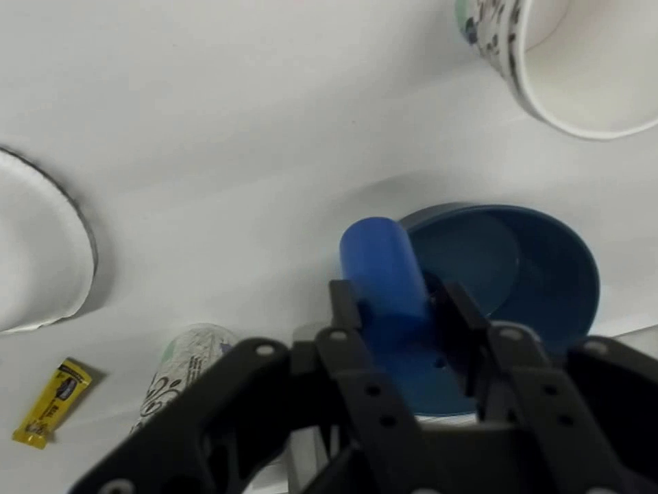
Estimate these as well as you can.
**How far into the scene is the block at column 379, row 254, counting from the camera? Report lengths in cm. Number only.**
18.5

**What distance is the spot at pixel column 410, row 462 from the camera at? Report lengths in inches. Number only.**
3.0

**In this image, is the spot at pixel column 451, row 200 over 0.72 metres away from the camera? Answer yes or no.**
no

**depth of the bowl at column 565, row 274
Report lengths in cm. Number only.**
35.6

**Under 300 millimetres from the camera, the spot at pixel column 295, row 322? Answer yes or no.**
no

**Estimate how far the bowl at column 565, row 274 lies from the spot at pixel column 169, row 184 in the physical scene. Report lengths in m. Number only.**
0.278

